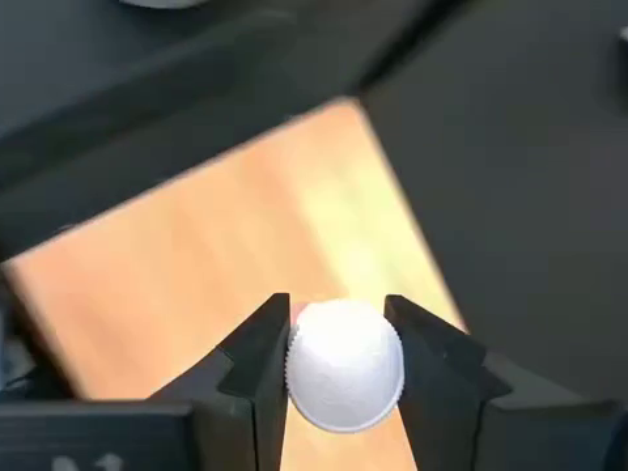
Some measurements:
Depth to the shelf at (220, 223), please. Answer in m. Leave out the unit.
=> 0.221
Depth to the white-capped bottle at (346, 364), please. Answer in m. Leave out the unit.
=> 0.086
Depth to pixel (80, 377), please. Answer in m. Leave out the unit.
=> 0.210
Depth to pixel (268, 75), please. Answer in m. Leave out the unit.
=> 0.265
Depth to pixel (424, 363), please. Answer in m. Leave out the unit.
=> 0.080
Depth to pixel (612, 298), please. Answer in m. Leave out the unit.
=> 0.322
